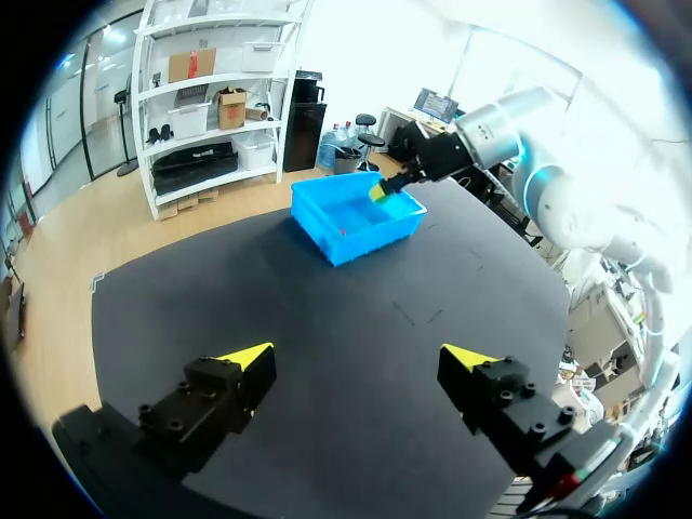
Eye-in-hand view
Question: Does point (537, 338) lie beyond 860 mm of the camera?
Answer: No.

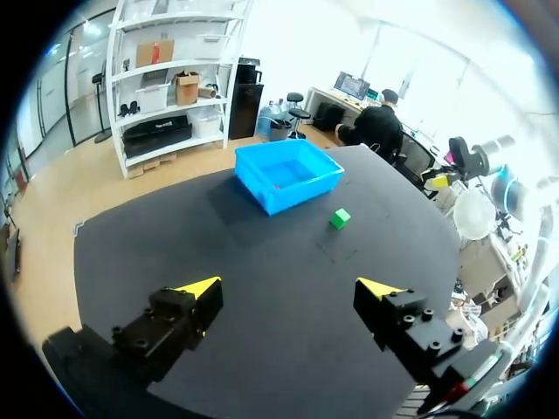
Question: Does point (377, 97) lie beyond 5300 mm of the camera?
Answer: No.

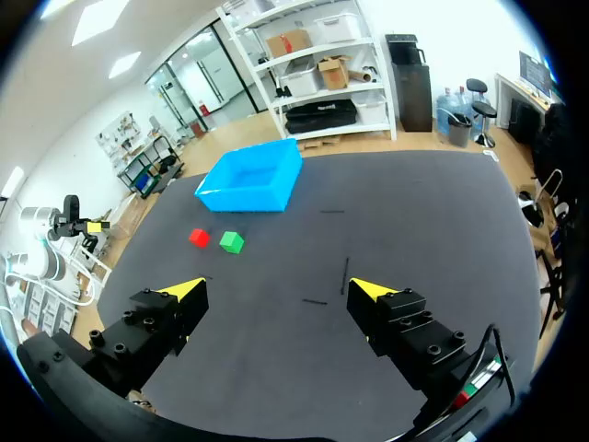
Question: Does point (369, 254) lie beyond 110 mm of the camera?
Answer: Yes.

